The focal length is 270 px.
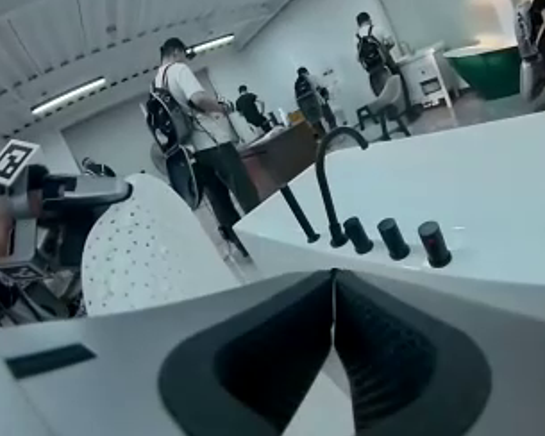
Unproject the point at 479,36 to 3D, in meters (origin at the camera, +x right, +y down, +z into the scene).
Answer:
(2.459, -2.118, 2.122)

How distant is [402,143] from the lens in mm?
1066

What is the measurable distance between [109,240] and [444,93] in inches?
138.84

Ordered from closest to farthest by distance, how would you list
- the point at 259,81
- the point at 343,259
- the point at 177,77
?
1. the point at 343,259
2. the point at 177,77
3. the point at 259,81

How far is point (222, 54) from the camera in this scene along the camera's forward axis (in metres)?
4.64

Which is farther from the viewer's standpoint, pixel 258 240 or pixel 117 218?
pixel 258 240

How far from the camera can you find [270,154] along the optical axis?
2.04m

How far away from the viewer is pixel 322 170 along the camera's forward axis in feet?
2.17

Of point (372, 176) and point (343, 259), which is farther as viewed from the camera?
point (372, 176)

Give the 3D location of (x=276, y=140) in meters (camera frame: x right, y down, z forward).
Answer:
(0.014, -0.595, 2.053)

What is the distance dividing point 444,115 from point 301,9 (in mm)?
3241

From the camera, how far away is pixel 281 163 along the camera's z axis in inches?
82.07

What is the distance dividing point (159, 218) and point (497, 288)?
522 mm

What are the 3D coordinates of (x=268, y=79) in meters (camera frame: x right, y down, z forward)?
(-0.176, -2.880, 5.262)

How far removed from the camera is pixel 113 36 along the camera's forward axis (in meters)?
3.24

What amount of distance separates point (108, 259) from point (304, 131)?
82.14 inches

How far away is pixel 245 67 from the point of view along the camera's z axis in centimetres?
540.4

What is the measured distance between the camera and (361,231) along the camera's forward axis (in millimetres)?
612

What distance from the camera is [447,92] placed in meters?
2.55

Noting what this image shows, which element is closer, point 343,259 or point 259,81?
point 343,259

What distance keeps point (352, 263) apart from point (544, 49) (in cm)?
201.7

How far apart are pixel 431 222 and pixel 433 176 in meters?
0.36

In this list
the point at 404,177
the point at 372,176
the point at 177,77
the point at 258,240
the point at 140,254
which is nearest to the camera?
the point at 140,254
